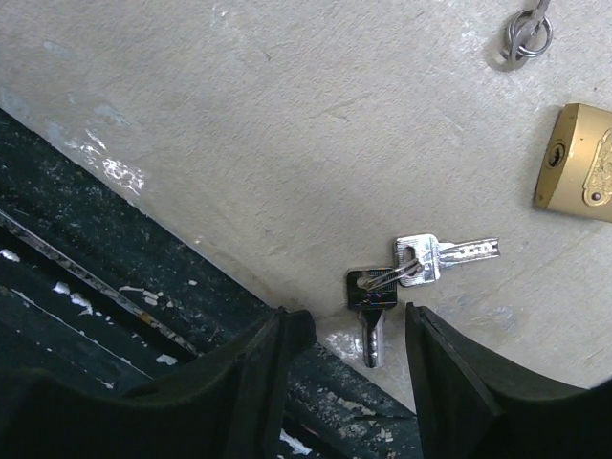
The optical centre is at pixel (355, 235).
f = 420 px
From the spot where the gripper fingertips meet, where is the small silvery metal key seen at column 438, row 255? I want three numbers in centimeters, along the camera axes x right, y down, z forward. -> (3.2, -1.9, 0.4)
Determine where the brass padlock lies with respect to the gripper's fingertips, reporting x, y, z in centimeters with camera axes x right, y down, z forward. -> (8.5, -5.8, -1.0)
